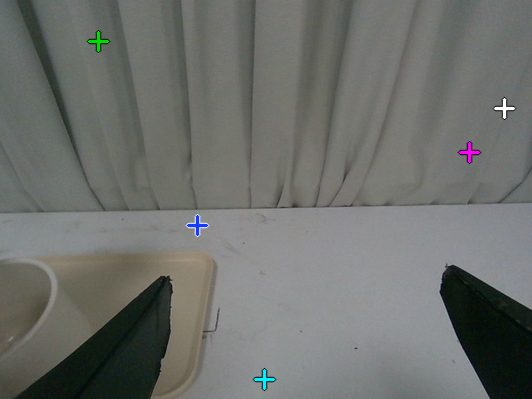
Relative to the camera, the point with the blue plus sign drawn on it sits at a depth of 59 centimetres.
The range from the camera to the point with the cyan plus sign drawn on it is 34 centimetres.
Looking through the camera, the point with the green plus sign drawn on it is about 44 centimetres away.
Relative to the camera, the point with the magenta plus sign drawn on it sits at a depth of 56 centimetres.
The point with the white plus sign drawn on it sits 51 centimetres from the camera.
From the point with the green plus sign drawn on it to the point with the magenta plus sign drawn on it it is 60 centimetres.
